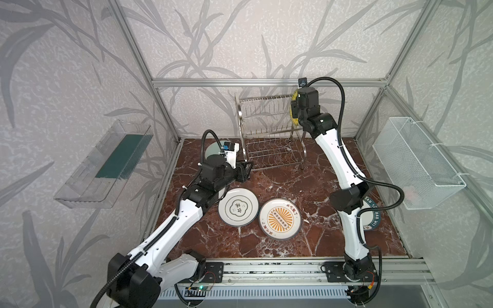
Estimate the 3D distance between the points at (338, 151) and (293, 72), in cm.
56.2
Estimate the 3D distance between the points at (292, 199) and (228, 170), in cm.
45.3
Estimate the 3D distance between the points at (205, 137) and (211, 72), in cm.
53.5
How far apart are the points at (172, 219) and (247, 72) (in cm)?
76.2
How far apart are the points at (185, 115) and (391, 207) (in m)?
1.100
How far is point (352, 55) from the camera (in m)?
0.893
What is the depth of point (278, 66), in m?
0.929
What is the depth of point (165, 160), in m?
1.155
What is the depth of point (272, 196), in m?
0.972
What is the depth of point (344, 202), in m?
0.562
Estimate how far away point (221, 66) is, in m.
0.925
